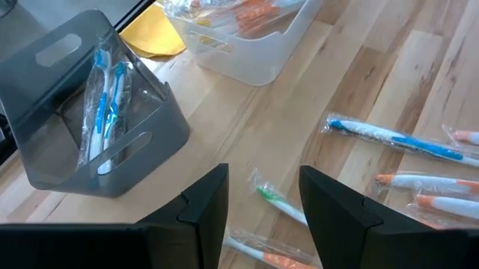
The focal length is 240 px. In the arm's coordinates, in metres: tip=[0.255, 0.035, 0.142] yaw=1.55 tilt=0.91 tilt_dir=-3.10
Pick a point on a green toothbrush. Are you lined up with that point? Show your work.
Green toothbrush: pixel (283, 205)
Spot straight below the gripper: (265, 233)
Gap right in the image: about 0.019 m
Gap up in the image: about 0.023 m
Image right, in the arm's axes = (cos(yaw), sin(yaw)) = (cos(1.55), sin(1.55)) = (0.021, 1.000)
Image up, in the arm's axes = (-sin(yaw), cos(yaw)) = (-1.000, 0.021)
Move = gap right * image right + gap up * image up = 0.019 * (0.021, 1.000) + 0.023 * (-1.000, 0.021) = (-0.023, 0.019) m
New position = tip + move = (0.255, 0.035) + (-0.023, 0.019) = (0.232, 0.054) m
Distance to move = sqrt((-0.023)^2 + 0.019^2) = 0.030 m
Lined up (within 0.02 m)? 0.030 >= 0.02, so no
